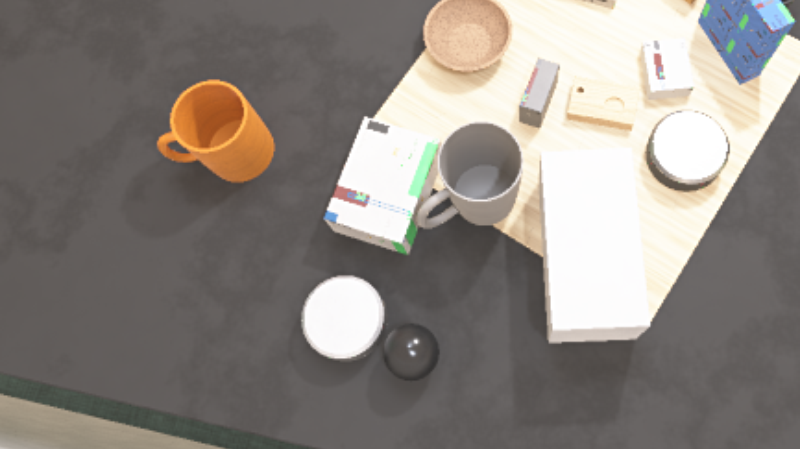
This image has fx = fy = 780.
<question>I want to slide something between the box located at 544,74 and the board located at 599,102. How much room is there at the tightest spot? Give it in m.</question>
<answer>0.02 metres</answer>
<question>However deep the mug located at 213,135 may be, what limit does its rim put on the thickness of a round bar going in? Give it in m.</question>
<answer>0.07 metres</answer>
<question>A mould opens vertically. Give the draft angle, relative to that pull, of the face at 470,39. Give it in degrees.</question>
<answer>90 deg</answer>
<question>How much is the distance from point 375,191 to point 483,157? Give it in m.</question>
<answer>0.12 metres</answer>
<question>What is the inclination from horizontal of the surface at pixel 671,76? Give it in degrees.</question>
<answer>0 deg</answer>
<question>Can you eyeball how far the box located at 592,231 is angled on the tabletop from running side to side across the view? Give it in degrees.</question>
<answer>90 deg</answer>
